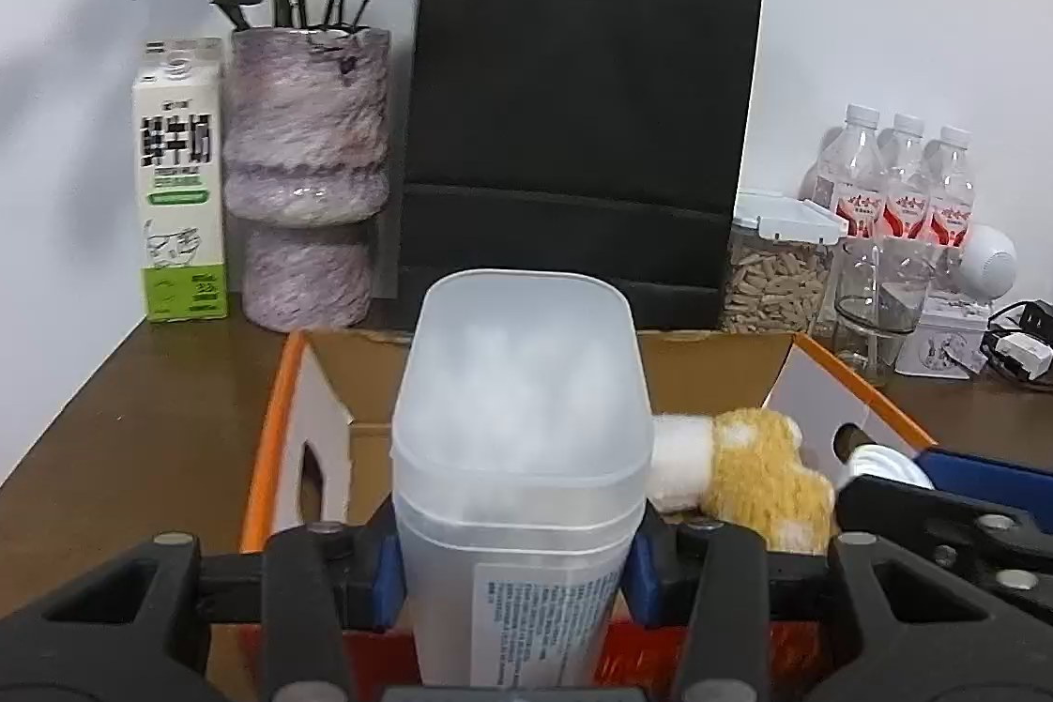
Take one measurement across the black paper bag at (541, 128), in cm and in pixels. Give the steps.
Actual span ≈ 24.9 cm
Edges: (409, 115), (740, 148)
Apparent span = √((740 - 409)² + (148 - 115)²) = 333 px
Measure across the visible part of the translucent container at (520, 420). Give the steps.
Actual span ≈ 3.8 cm
Edges: (392, 473), (645, 485)
Apparent span = √((645 - 392)² + (485 - 473)²) = 253 px
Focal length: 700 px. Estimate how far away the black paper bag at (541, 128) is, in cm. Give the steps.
Depth = focal length · actual span / apparent span = 700 · 24.9 / 333 = 52.3 cm
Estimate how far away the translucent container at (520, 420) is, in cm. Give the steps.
Depth = focal length · actual span / apparent span = 700 · 3.8 / 253 = 10.5 cm
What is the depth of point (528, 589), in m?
0.11
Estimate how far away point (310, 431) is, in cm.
34.1
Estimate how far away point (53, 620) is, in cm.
6.8
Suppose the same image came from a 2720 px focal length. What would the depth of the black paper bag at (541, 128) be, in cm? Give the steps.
Depth = focal length · actual span / apparent span = 2720 · 24.9 / 333 = 203.4 cm
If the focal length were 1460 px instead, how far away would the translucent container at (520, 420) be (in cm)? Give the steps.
Depth = focal length · actual span / apparent span = 1460 · 3.8 / 253 = 21.9 cm
